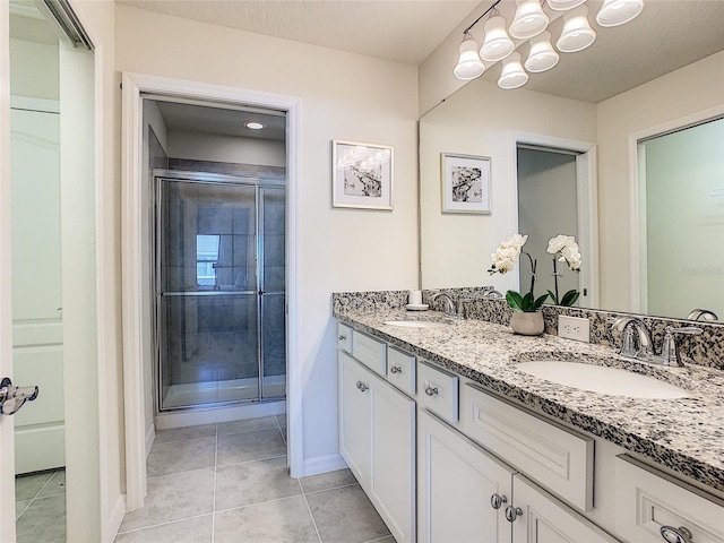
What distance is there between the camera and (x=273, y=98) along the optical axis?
80.9 inches

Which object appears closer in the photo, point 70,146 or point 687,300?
point 687,300

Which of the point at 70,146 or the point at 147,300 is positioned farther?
the point at 147,300

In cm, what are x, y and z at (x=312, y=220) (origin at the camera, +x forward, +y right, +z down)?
(213, -28, -29)

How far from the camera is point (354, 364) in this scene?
1896mm

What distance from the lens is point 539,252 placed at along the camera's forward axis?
1594mm

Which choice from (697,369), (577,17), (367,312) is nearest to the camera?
(697,369)

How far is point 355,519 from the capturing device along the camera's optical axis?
5.67 ft

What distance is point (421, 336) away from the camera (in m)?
1.42

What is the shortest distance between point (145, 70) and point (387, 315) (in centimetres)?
173

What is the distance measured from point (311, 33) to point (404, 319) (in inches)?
63.3

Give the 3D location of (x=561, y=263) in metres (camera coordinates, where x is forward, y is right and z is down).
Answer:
(1.48, 0.78, -0.03)

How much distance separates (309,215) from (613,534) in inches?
71.3

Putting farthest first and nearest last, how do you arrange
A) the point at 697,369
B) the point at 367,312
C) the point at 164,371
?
the point at 164,371 > the point at 367,312 > the point at 697,369

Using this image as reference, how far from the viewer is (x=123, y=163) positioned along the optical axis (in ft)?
5.90

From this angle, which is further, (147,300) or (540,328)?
(147,300)

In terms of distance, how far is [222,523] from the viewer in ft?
5.62

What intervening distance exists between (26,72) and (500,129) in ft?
5.90

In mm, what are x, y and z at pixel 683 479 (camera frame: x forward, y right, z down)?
(563, 478, 309)

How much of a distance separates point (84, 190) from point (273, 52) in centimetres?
121

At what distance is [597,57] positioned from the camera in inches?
52.7

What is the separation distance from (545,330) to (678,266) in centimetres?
52

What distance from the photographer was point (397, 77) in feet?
7.68
